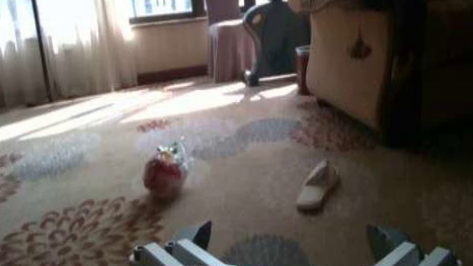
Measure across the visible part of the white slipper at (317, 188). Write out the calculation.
True size ~ 9.1 cm
Opposite edges: (306, 180), (327, 195)
Apparent size = sqrt((327 - 306)**2 + (195 - 180)**2) = 26 px
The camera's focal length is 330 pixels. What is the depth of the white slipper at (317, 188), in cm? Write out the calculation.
Depth = focal length * true size / apparent size = 330 * 9.1 / 26 = 115.5 cm
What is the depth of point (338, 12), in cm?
177.1
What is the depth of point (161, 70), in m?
3.59
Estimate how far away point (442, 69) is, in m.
1.45
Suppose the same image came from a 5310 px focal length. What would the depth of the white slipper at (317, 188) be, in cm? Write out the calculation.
Depth = focal length * true size / apparent size = 5310 * 9.1 / 26 = 1858.5 cm
